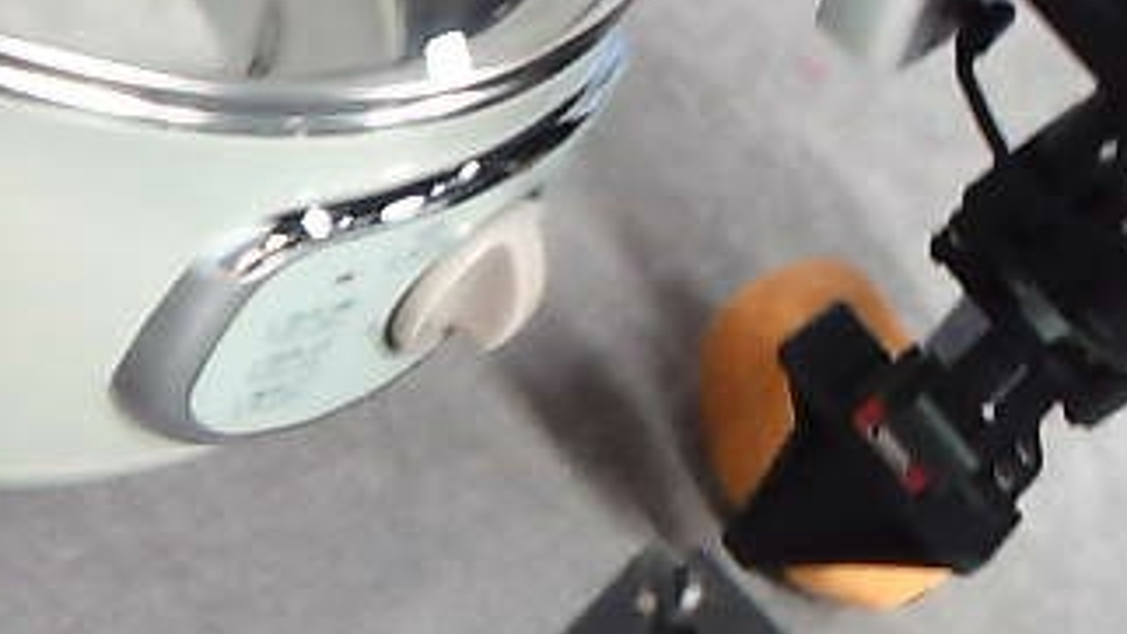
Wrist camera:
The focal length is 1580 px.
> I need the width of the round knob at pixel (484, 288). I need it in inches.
Approx. 1.3 inches.
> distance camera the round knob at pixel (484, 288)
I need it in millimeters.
Approx. 309 millimeters.
